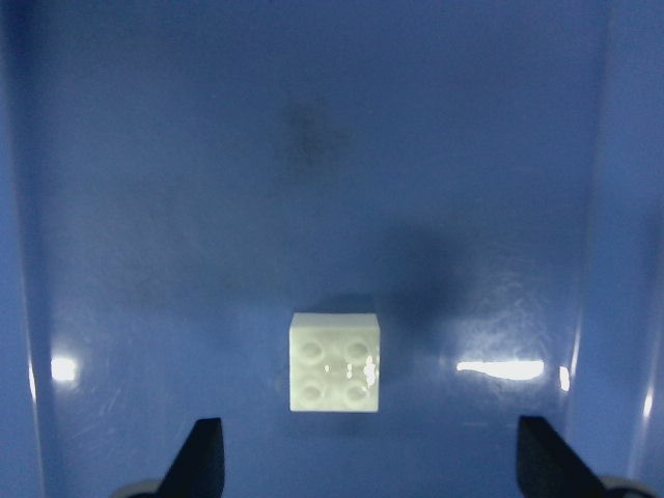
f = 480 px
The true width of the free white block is 33 mm.
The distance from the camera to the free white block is 176 mm.
